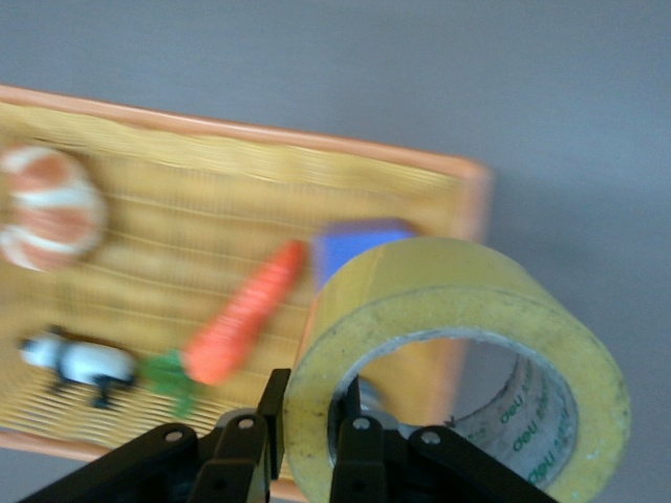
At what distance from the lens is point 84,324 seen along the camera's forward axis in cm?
36.8

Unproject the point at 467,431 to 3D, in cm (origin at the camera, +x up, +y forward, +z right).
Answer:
(-7.9, 18.1, 5.8)

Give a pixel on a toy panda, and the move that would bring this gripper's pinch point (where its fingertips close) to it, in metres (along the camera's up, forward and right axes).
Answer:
(79, 362), offset (-0.029, 0.182, -0.213)

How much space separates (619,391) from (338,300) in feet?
0.294

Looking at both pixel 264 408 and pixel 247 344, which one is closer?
pixel 264 408

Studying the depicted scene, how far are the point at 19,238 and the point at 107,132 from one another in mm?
107

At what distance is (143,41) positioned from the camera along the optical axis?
310 millimetres

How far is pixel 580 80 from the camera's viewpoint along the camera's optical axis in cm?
29.9

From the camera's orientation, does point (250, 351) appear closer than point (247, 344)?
No

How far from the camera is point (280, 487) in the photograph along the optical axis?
1.072 ft

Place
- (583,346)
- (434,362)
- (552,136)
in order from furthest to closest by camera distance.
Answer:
1. (552,136)
2. (434,362)
3. (583,346)

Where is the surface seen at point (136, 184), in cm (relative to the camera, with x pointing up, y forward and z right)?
(5.9, 33.3, -16.7)

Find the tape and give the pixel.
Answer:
[461,347]

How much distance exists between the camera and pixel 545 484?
13.7cm

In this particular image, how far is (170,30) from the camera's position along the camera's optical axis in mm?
307

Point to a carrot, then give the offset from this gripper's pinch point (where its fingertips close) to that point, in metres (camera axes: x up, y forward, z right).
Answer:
[246,315], offset (0.015, 0.159, -0.063)

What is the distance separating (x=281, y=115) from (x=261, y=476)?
0.895 feet

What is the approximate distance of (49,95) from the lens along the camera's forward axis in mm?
264

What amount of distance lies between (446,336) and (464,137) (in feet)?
0.775

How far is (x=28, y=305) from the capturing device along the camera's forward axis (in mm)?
362
